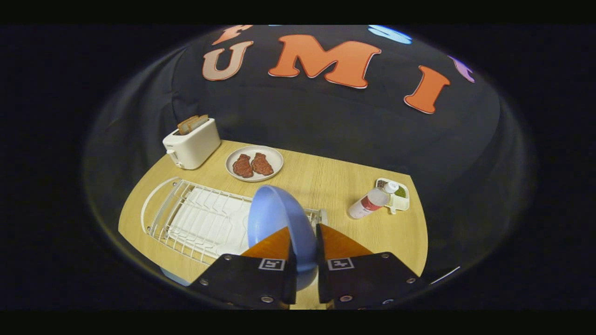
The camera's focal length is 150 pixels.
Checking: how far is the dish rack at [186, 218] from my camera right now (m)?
approximately 0.306 m
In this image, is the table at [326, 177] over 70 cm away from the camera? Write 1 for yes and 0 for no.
0
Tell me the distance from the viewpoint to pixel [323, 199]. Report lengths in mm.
approximately 453 mm
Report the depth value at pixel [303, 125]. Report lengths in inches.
approximately 22.5 in
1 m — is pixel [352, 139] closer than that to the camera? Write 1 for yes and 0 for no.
1
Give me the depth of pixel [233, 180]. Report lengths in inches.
approximately 17.1 in
